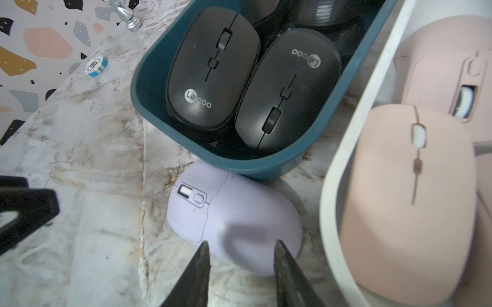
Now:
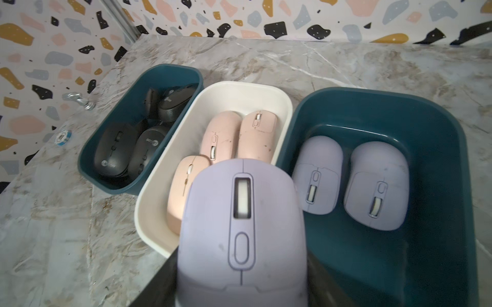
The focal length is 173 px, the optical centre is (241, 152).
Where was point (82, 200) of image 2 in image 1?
[127, 164]
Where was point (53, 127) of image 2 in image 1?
[82, 55]
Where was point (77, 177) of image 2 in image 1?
[118, 126]
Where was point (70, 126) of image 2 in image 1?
[106, 51]
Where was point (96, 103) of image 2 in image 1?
[143, 22]
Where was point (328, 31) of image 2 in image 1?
out of view
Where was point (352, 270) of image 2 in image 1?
out of view
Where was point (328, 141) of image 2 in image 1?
out of view
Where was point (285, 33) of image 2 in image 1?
out of view
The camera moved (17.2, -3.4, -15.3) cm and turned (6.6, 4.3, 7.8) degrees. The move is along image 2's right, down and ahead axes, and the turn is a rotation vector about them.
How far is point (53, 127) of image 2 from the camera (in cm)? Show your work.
Same point in image 1: (82, 55)
Lens distortion: small, but non-square pixels can throw off triangulation
Estimated depth ≈ 51.8 cm
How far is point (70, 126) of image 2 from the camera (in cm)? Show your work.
Same point in image 1: (106, 51)
Lens distortion: small, but non-square pixels can throw off triangulation
Estimated depth ≈ 46.7 cm
